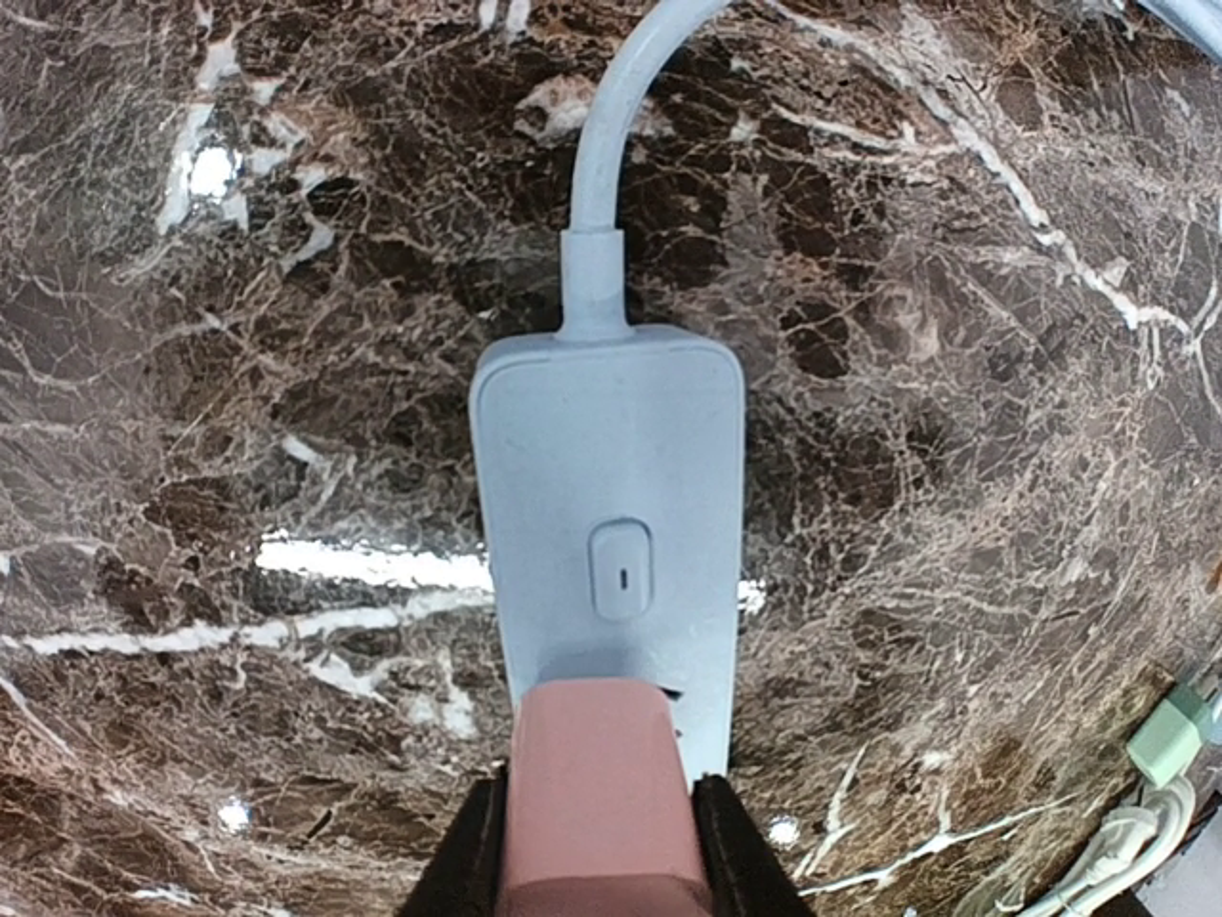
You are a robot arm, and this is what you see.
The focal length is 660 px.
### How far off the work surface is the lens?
approximately 0.122 m

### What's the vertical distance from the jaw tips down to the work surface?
approximately 0.056 m

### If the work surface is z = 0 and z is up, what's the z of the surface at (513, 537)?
approximately 0.028 m

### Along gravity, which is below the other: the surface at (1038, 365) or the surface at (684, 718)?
the surface at (1038, 365)

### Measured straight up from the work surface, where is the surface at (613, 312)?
approximately 0.020 m

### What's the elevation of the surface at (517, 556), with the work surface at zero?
approximately 0.028 m

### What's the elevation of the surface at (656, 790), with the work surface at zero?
approximately 0.065 m

